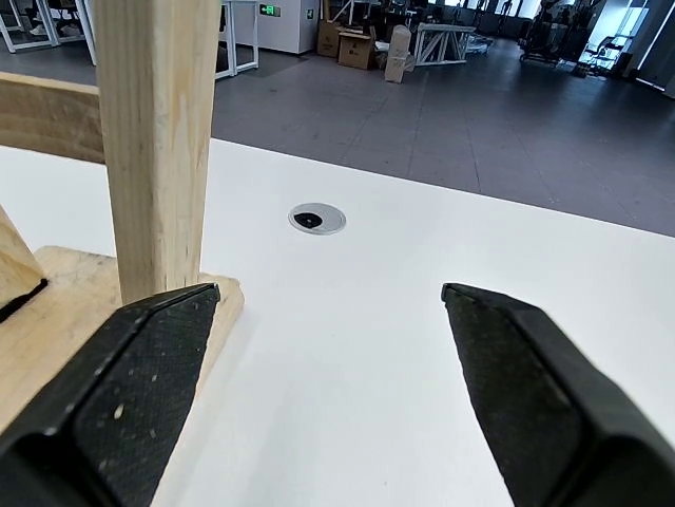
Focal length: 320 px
How far back from the lens is the board @ 64,317? In metres, please. A rough figure will do.
Roughly 0.18 metres

Which is the far one, the spot at 62,352 or the round grey grommet @ 315,220?
The round grey grommet @ 315,220

How far away does the spot at 388,314 sit from the point where this was shot? In metres, please. A rough figure will do.
Roughly 0.24 metres

Determine whether the spot at 301,172 is positioned at a distance of less than 0.2 metres from the camera. Write 1 for yes and 0 for no.
0

How much distance separates the camera from the spot at 145,83? In metres, please. A rough figure will do.
Roughly 0.10 metres

Can you tell how far the spot at 546,238 is from the camera? In metres, please. A rough figure will do.
Roughly 0.34 metres

Which of the spot at 601,264 and the spot at 565,343 is the camera farther from?
The spot at 601,264

Determine the distance from the spot at 301,172 to the round grey grommet @ 315,220. In metres, please. A rough figure will do.
Roughly 0.11 metres

